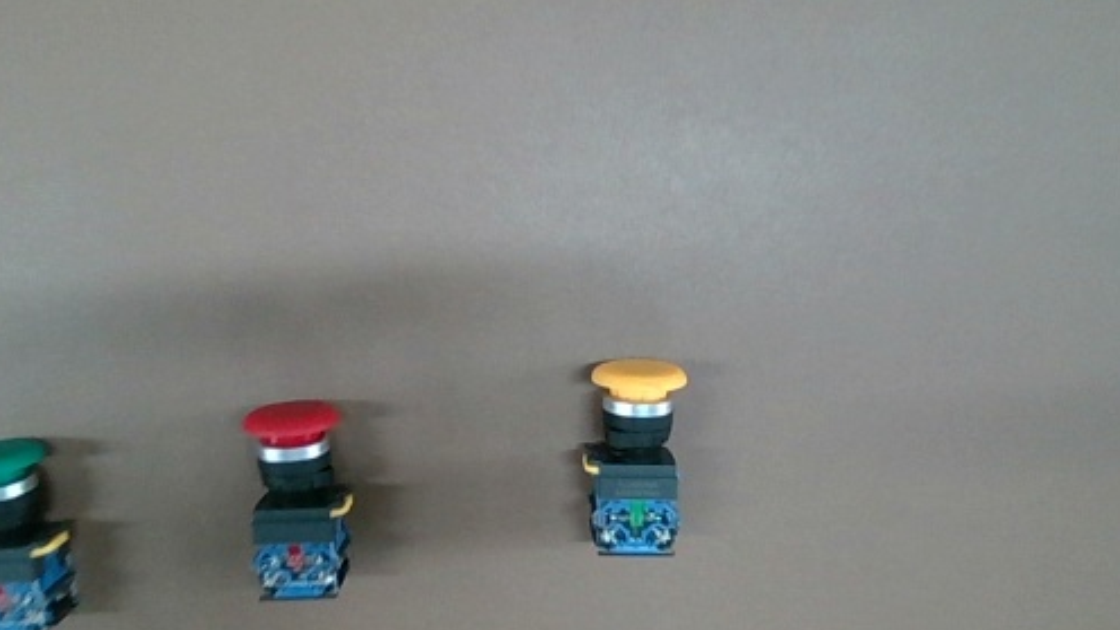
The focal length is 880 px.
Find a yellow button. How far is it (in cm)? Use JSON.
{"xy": [631, 380], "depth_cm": 35.5}
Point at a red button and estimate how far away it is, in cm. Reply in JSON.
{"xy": [285, 425], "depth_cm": 35.1}
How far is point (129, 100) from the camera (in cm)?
35.7
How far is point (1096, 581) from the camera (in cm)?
40.4
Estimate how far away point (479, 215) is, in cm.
36.9
